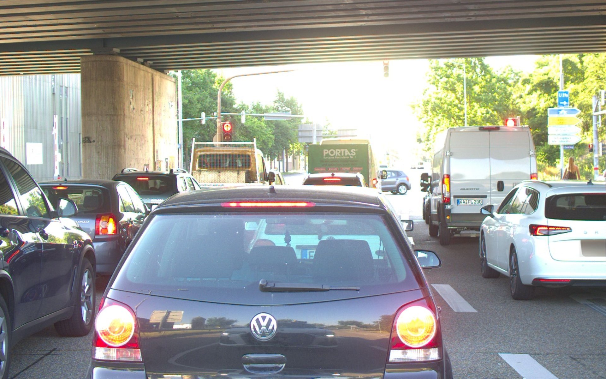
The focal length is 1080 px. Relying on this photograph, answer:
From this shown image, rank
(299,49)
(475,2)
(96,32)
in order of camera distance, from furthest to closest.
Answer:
(299,49) → (96,32) → (475,2)

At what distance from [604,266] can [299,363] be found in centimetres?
845

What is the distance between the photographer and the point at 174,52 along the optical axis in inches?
1280

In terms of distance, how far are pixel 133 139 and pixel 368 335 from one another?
26.7m

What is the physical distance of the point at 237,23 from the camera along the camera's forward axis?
26.2 m

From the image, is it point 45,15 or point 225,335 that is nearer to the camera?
point 225,335

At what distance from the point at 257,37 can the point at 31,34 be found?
242 inches

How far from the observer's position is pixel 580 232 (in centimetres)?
1212

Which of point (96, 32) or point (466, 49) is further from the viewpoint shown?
point (466, 49)

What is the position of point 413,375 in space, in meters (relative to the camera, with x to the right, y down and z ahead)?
(0.46, 0.76, 4.38)

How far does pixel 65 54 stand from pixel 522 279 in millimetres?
22043

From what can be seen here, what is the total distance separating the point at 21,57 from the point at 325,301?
30753 millimetres

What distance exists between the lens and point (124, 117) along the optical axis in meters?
30.4

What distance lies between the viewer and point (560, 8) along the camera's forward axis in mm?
24528

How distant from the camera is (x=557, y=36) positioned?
1181 inches

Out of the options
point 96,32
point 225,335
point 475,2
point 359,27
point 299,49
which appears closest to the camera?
point 225,335

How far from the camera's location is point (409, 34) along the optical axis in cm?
2896

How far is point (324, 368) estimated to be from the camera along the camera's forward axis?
4.38m

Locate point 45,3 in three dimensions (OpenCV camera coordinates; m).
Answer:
(-5.26, -3.73, 22.31)

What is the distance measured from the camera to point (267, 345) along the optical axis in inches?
171

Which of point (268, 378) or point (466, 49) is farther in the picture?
point (466, 49)

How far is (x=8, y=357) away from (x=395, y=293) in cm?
381

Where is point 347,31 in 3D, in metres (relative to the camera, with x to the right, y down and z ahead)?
(1.27, -4.17, 29.44)
